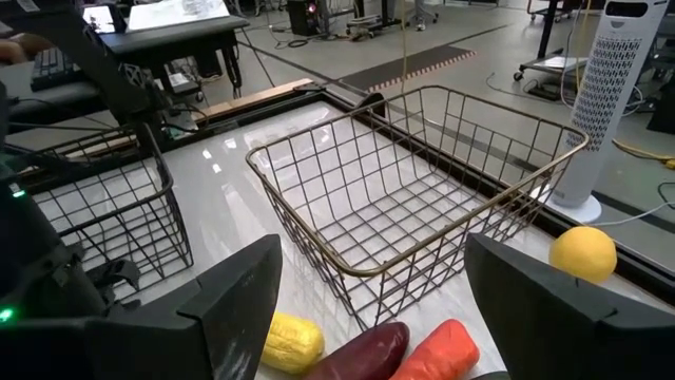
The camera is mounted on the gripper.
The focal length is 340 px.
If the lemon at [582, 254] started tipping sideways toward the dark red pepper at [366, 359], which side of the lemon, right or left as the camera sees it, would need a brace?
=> left
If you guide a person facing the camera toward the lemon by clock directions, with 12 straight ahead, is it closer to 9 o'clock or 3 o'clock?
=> 9 o'clock
